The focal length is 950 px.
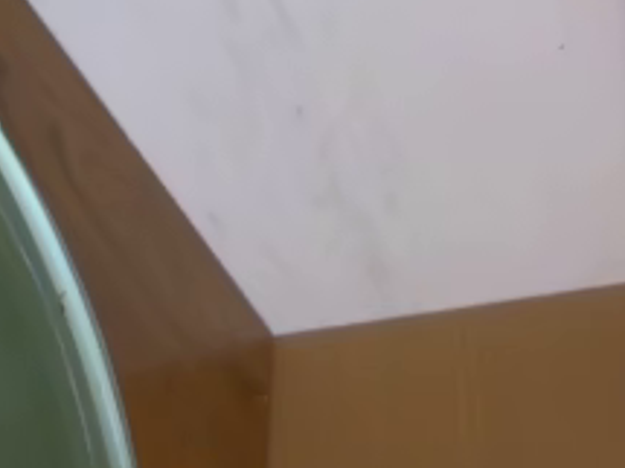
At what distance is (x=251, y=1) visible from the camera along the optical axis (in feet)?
2.058

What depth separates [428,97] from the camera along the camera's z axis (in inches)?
27.40

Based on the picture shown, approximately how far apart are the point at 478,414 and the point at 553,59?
0.983 ft

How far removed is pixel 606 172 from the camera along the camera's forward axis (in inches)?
29.76

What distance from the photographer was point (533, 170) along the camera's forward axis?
752 millimetres

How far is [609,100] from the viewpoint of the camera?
703 mm

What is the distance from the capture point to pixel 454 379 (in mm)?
838

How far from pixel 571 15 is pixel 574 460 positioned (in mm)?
334

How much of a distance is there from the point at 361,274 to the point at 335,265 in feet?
0.085

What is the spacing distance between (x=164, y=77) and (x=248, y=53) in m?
0.065

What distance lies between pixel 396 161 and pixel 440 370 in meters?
0.205

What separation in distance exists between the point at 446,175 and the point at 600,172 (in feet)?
0.359

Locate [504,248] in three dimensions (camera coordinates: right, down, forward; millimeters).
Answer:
(152, 12, 824)

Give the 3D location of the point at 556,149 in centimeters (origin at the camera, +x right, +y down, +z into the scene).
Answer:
(17.2, -6.2, 73.7)

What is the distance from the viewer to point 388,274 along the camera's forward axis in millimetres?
857

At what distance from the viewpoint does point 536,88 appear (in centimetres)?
69.1

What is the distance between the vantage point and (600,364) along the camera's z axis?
0.809 m

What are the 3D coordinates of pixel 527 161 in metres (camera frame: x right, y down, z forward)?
(0.154, -0.054, 0.746)
